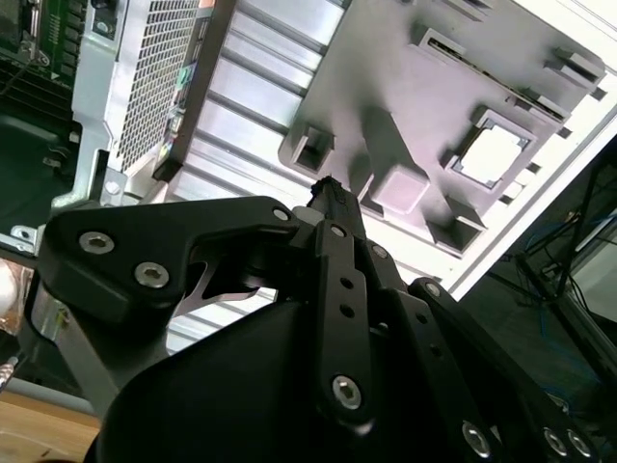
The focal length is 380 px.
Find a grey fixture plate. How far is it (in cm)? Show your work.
Location: (373, 67)
Opposite edges: (330, 47), (532, 154)
Apparent span = sqrt((532 - 330)**2 + (154 - 47)**2) = 229 px
True span ~ 21.4 cm
Distance from the camera = focal length * true span / apparent span = 380 * 21.4 / 229 = 35.5 cm
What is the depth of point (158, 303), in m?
0.07
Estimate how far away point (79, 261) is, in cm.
7.0
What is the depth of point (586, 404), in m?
1.86
